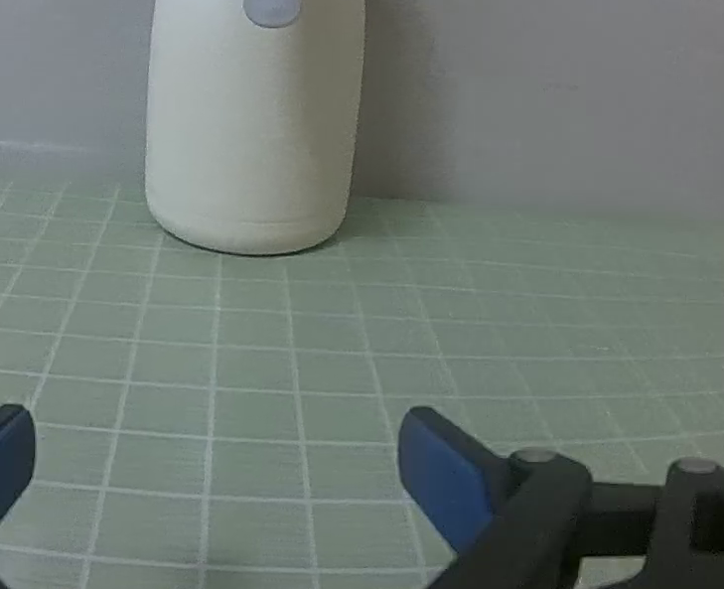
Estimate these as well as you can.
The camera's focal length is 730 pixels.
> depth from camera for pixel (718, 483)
8.8cm or so.
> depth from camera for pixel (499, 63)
54.0cm or so.
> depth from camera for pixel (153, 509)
25.1cm or so.
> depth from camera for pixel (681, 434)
33.8cm or so.
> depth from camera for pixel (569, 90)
55.6cm or so.
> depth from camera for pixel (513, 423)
33.3cm or so.
